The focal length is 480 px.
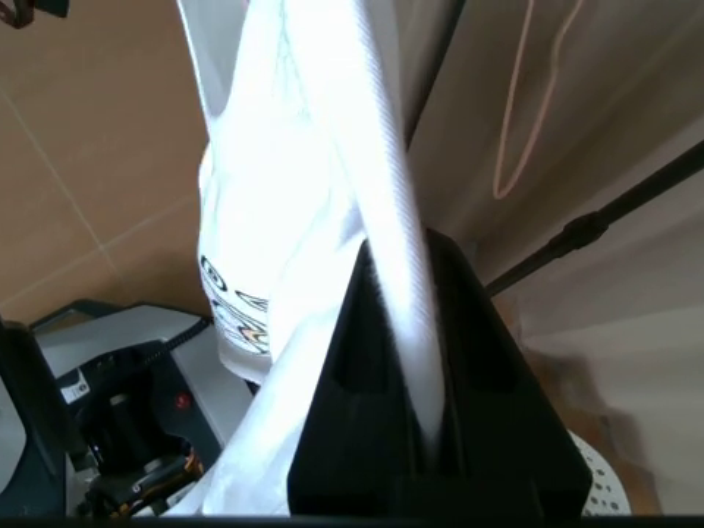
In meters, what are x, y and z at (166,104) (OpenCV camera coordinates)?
(-0.544, -0.468, 1.410)

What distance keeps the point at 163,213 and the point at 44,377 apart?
943 millimetres

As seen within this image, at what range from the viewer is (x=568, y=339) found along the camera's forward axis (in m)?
1.081

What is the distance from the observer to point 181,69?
1445 millimetres

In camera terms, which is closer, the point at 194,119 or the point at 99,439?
the point at 99,439

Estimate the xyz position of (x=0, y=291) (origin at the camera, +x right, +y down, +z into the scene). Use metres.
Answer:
(-0.891, 0.069, 1.225)

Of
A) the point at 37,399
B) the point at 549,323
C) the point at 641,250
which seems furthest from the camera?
the point at 549,323

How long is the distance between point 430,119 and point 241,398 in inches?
30.71

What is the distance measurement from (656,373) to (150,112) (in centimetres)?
144.6

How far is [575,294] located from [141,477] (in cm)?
99.2

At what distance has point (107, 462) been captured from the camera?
982mm

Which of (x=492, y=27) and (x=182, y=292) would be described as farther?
(x=182, y=292)

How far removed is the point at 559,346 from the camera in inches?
45.01

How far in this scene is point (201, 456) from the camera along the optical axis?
101.9cm

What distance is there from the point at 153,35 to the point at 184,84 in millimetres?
199

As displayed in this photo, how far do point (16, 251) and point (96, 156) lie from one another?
0.324 metres

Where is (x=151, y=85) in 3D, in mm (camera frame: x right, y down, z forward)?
(-593, -529, 1423)

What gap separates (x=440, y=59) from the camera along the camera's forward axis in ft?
3.117

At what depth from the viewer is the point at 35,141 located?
1336 millimetres

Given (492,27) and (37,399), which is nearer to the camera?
(37,399)

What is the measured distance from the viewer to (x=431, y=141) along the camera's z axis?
1203 mm

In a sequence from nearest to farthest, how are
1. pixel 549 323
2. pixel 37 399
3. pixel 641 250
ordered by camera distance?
1. pixel 37 399
2. pixel 641 250
3. pixel 549 323

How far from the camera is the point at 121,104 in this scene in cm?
139.4
